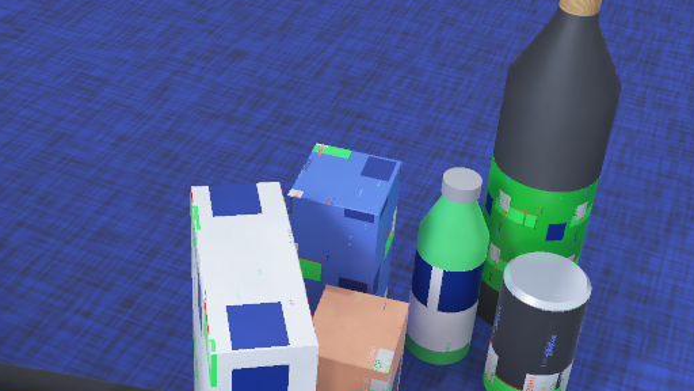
Query: How far into the scene is the bottle located at 549,140, counting from the camera?
Result: approx. 821 mm
Query: How far from the camera would you say the can located at 536,333 is?
Result: approx. 808 mm
Query: For the point at 393,272 and the box located at 355,382, whose distance to the camera is larger?
Result: the point at 393,272
